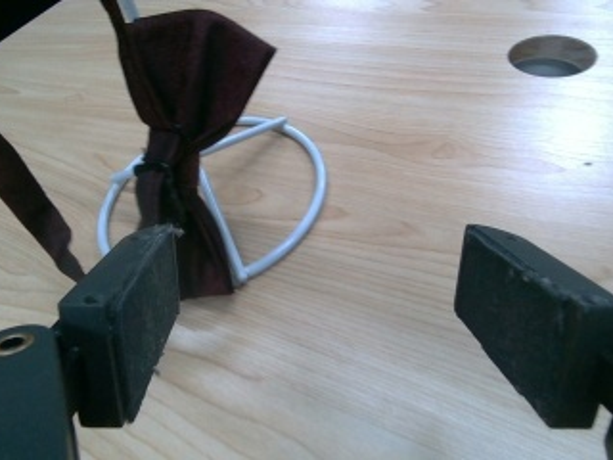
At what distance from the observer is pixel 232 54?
0.500ft

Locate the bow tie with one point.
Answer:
(186,94)

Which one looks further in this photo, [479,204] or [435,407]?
[479,204]

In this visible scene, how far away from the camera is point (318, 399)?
0.536 feet

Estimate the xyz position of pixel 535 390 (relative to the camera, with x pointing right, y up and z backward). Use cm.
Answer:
(4.2, -2.9, -7.9)

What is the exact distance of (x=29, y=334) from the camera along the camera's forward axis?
6.3 centimetres

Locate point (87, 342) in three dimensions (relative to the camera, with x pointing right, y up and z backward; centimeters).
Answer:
(-3.5, -1.8, -6.5)

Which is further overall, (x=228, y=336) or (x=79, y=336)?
(x=228, y=336)

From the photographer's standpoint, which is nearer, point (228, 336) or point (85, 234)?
point (228, 336)

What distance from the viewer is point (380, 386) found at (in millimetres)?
163

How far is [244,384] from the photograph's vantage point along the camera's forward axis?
17.1 cm

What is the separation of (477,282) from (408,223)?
0.114 metres

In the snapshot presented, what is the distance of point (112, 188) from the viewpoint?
9.91 inches

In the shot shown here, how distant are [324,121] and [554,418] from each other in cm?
22.0

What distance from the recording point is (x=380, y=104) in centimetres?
26.8

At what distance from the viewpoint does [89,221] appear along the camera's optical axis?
0.245 metres

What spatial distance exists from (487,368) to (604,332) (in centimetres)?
10.0

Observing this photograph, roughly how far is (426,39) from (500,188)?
0.152 metres
